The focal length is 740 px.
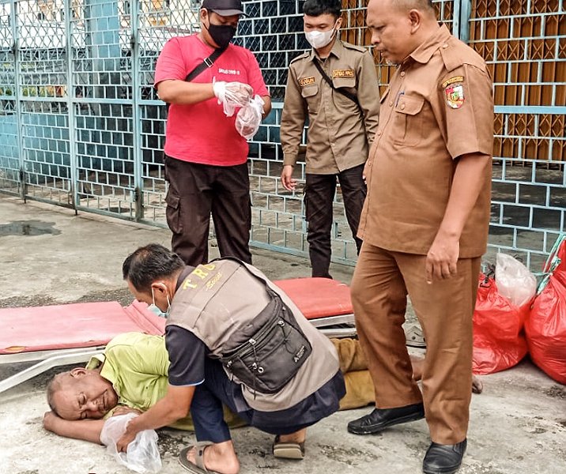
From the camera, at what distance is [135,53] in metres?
6.61

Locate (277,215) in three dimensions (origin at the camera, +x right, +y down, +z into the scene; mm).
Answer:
(-47, -172, 5828)

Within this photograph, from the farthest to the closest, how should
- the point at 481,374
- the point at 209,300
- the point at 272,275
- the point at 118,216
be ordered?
the point at 118,216 → the point at 272,275 → the point at 481,374 → the point at 209,300

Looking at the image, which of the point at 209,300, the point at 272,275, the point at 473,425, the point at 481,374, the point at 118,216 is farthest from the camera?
the point at 118,216

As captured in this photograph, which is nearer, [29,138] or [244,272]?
[244,272]

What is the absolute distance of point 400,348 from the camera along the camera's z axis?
267cm

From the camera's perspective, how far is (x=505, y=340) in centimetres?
339

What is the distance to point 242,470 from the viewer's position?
8.29 feet

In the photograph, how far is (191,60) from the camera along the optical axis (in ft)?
12.3

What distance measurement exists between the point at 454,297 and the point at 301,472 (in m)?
0.79

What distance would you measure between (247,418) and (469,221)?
0.96 m

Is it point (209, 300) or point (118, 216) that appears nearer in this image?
point (209, 300)

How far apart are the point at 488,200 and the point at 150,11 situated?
16.8 ft

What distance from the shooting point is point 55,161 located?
8398mm

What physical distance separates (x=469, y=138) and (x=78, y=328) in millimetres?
1961

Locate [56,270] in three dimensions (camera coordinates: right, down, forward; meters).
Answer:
(-1.62, 0.24, 5.27)

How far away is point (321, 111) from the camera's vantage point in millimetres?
4168

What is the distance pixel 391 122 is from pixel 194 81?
1602 millimetres

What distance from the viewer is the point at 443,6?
5.03 metres

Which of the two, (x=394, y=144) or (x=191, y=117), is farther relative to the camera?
(x=191, y=117)

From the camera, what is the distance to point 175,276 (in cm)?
241

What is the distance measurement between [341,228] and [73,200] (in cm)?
290

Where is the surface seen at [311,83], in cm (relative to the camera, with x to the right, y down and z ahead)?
(16, -87, 416)
